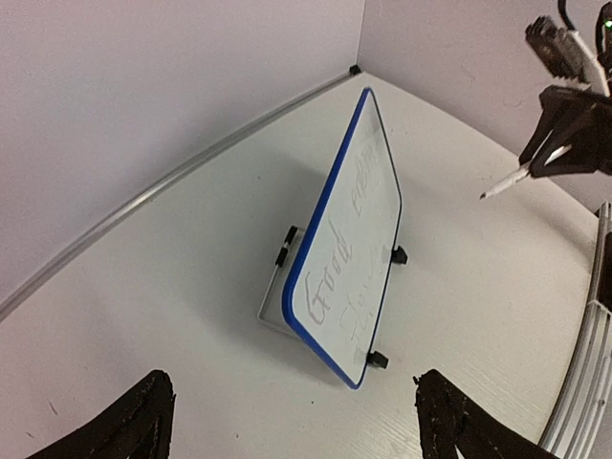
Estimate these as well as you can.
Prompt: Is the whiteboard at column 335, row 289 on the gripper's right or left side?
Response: Right

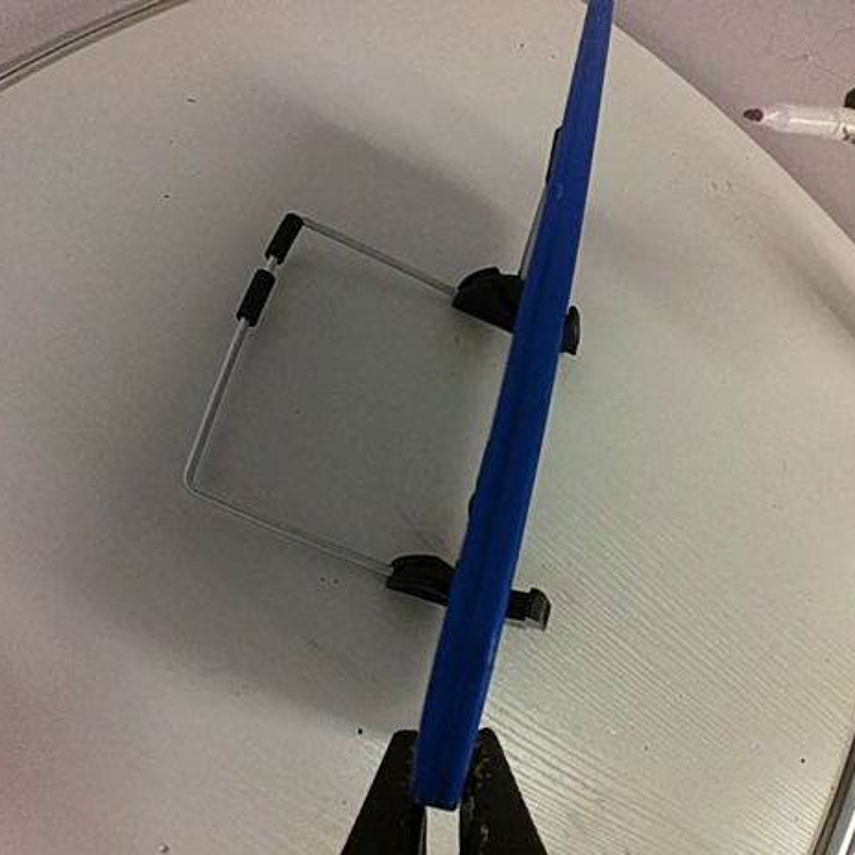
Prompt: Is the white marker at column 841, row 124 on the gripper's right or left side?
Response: Right

